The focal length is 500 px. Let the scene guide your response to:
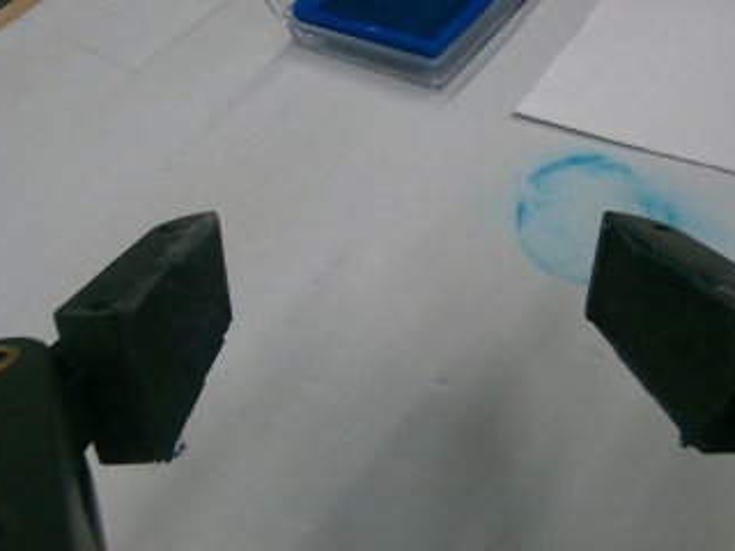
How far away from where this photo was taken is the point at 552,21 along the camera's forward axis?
20.2cm

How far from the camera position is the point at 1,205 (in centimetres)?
23.0

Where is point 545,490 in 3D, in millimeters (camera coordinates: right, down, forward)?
(42, 50, 114)

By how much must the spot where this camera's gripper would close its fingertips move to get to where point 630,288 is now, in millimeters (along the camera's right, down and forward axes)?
(39, 7, -20)

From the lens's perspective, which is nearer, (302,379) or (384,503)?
(384,503)

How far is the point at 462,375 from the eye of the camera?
0.439 ft

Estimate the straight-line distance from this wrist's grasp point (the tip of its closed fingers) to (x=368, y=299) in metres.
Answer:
0.049

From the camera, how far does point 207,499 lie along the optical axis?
0.438 ft

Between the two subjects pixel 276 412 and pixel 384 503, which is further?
pixel 276 412

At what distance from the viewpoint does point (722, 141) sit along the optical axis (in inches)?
5.94

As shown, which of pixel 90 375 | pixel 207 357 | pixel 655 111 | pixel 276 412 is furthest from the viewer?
pixel 655 111

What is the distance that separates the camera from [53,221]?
214 mm

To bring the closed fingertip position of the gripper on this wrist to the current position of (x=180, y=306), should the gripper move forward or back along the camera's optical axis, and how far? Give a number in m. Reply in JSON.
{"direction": "back", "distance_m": 0.023}

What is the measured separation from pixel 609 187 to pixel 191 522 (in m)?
0.155

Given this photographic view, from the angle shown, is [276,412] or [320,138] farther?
[320,138]

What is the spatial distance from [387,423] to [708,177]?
0.394ft

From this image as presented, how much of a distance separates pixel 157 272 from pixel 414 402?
7.9 centimetres

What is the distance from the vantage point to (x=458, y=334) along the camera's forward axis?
0.140 m

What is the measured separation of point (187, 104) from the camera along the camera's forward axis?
236 mm

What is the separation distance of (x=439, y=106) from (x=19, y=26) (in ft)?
1.035

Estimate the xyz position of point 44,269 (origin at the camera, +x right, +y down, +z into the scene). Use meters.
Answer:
(-0.127, -0.002, 0.199)

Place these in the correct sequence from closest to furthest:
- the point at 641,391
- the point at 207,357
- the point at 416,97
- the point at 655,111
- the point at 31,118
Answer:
the point at 207,357 → the point at 641,391 → the point at 655,111 → the point at 416,97 → the point at 31,118

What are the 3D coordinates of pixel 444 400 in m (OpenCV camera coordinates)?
(0.020, 0.033, 0.131)

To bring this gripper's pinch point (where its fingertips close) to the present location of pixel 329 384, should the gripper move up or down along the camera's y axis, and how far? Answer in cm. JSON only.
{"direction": "down", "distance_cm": 3.6}

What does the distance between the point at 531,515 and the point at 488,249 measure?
75 mm

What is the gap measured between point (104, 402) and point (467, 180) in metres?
0.130

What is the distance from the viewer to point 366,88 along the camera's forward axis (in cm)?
20.9
